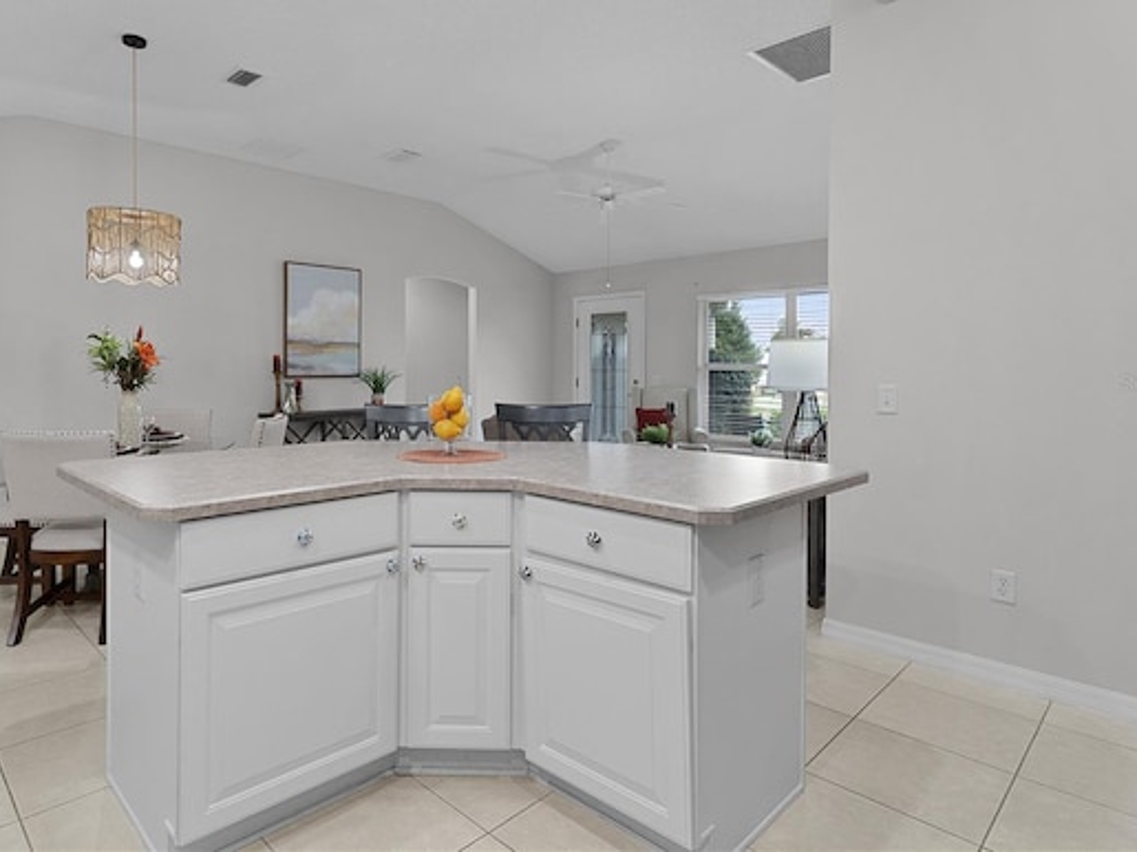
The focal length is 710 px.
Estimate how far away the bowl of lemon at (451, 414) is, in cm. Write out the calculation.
Edge pixels: (444, 391), (454, 449)
Real size: about 18.7 cm
Size in the image = sqrt((454 - 444)^2 + (449 - 391)^2) = 59 px
Depth = focal length * real size / size in the image = 710 * 18.7 / 59 = 225.0 cm
